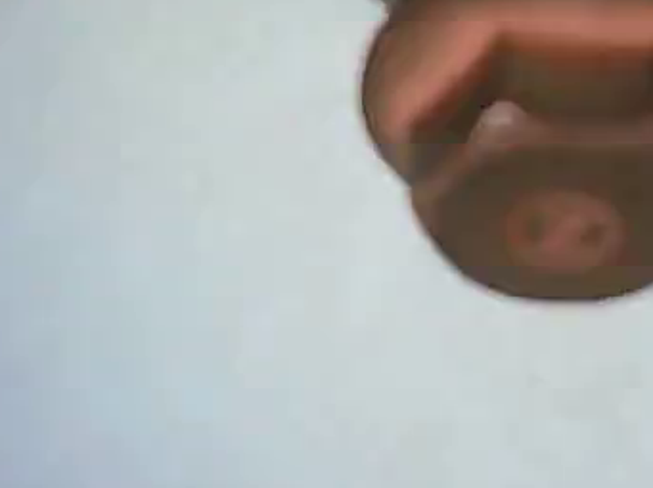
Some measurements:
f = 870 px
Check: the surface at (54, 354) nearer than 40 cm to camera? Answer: yep
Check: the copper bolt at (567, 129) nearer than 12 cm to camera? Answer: yep
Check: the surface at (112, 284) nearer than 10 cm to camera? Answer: nope
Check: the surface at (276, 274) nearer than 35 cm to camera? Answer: yep
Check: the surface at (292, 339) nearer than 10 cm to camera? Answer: nope
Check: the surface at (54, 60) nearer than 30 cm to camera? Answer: yep
